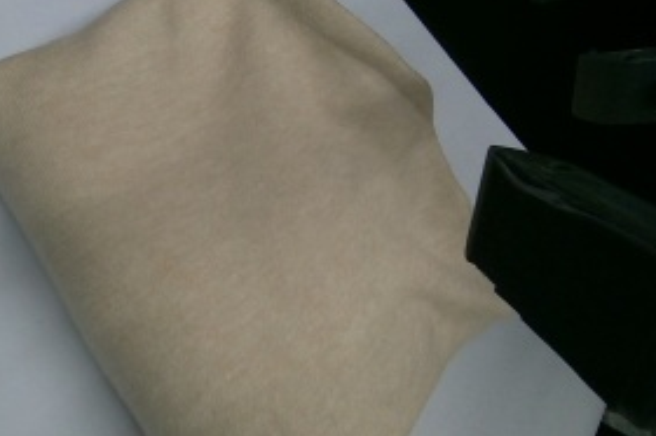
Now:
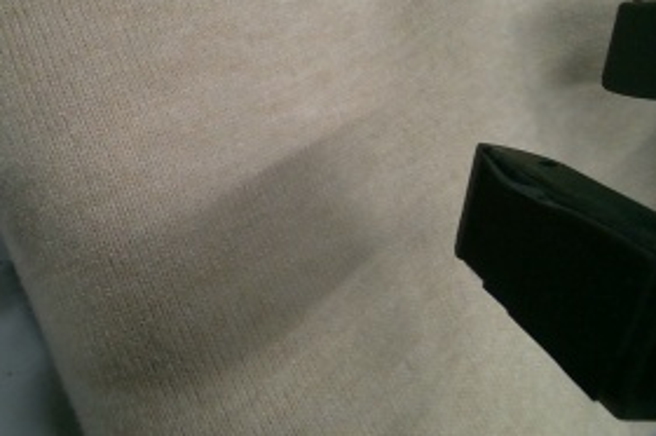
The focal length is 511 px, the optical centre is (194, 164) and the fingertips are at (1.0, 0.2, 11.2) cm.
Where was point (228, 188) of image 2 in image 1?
[131, 199]
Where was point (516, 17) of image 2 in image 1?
[297, 86]
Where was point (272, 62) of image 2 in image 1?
[150, 137]
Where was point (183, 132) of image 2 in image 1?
[105, 177]
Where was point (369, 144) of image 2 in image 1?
[211, 169]
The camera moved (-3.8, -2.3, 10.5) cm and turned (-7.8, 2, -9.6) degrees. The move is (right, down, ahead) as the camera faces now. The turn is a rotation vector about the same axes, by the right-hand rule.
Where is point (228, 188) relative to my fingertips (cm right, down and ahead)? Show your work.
Match in image 1: (131, 199)
Lens distortion: small
With the camera's turn undone = (131, 199) rotated by (7.8, -2, 9.6) degrees = (114, 117)
Shift in x = 114 - 228 = -114 px
Pixels from centre = 114 - 194 = -80 px
Depth = (focal length × move right - pixels from centre × move ahead) / shift = (511 × (-3.8) - (-80) × 10.5) / (-114) = (-1941.8 - (-840)) / (-114) = -1101.8 / (-114) = 9.7 cm
Right of the camera = (x - centre x) × depth / focal length = (228 - 194) × 9.7 / 511 = 0.6 cm
Down from the camera = (y - centre y) × depth / focal length = (188 - 164) × 9.7 / 511 = 0.5 cm
Offset = (right, down, depth) - fingertips = (0.6, 0.5, 9.7) - (1.0, 0.2, 11.2) = (-0.4, 0.3, -1.5) cm
Between the fingers? yes
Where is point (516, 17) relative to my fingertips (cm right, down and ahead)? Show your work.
Match in image 1: (297, 86)
Lens distortion: small
With the camera's turn undone = (297, 86) rotated by (7.8, -2, 9.6) degrees = (299, 31)
Shift in x = 299 - 516 = -217 px
Pixels from centre = 299 - 194 = 105 px
Depth = (focal length × move right - pixels from centre × move ahead) / shift = (511 × (-3.8) - 105 × 10.5) / (-217) = (-1941.8 - 1102.5) / (-217) = -3044.3 / (-217) = 14.0 cm
Right of the camera = (x - centre x) × depth / focal length = (516 - 194) × 14.0 / 511 = 8.8 cm
Down from the camera = (y - centre y) × depth / focal length = (17 - 164) × 14.0 / 511 = -4.0 cm
Offset = (right, down, depth) - fingertips = (8.8, -4.0, 14.0) - (1.0, 0.2, 11.2) = (7.8, -4.2, 2.8) cm
Between the fingers? no
